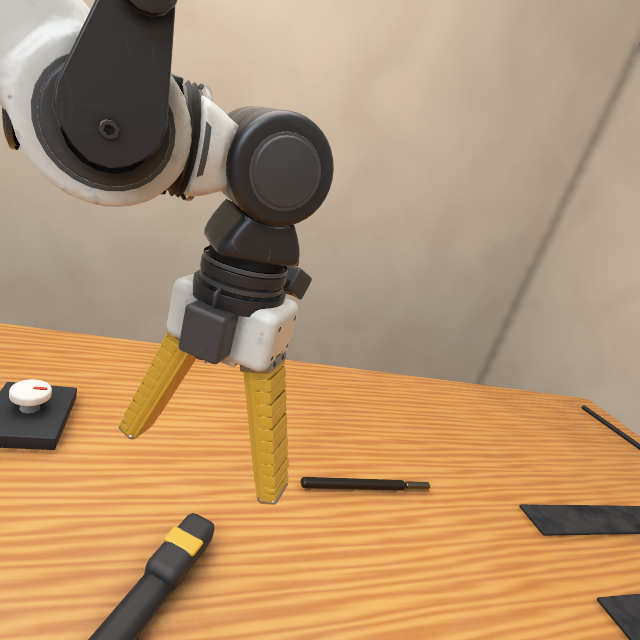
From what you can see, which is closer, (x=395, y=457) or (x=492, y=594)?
(x=492, y=594)

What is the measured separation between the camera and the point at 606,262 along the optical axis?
1.693 metres

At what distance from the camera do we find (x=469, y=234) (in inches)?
73.65

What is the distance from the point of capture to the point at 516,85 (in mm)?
1654

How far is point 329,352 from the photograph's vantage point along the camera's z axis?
1939 mm

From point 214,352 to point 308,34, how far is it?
1460 mm

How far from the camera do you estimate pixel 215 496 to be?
0.625 m

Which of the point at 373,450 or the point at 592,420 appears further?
the point at 592,420

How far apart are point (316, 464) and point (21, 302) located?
133.1cm

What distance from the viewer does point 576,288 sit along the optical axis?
179.9 centimetres

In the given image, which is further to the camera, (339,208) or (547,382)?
(547,382)

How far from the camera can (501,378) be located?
2106 mm

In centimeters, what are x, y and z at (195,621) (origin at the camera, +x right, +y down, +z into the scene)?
(-13.2, 32.0, 46.4)

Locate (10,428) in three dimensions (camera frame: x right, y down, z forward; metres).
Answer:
(-0.428, 0.150, 0.605)

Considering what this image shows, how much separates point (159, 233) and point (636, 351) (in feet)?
5.677

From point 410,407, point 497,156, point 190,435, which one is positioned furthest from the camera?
point 497,156

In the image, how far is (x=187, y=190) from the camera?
0.868ft

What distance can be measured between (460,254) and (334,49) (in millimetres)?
945

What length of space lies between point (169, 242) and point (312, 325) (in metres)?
0.658

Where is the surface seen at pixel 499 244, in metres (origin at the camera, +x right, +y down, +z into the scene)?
(0.792, -0.333, 1.930)

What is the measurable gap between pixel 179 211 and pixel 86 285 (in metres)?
0.426

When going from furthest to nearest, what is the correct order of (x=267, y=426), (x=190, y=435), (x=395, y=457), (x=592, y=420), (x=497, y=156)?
(x=497, y=156)
(x=592, y=420)
(x=395, y=457)
(x=190, y=435)
(x=267, y=426)

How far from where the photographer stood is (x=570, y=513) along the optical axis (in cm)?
81.5
